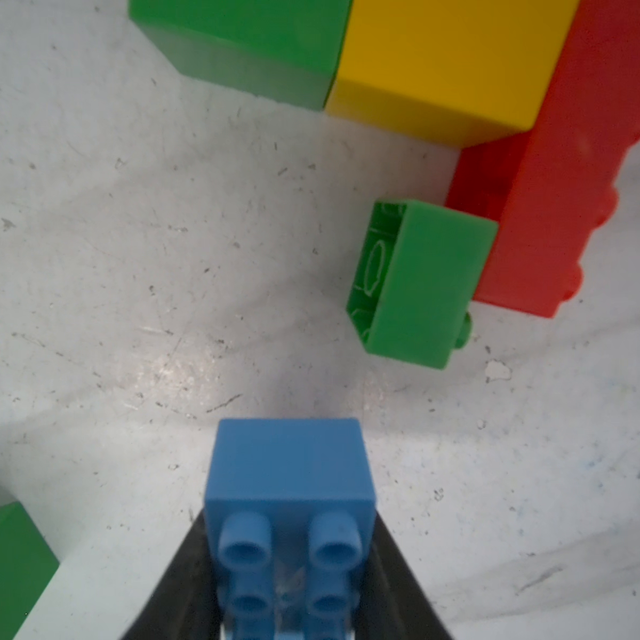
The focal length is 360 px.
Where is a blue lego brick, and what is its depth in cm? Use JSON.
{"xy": [291, 489], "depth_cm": 7.1}
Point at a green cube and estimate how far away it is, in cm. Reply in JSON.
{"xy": [426, 247], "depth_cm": 7.5}
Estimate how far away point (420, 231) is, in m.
0.07
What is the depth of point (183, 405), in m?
0.12
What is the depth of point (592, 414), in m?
0.12
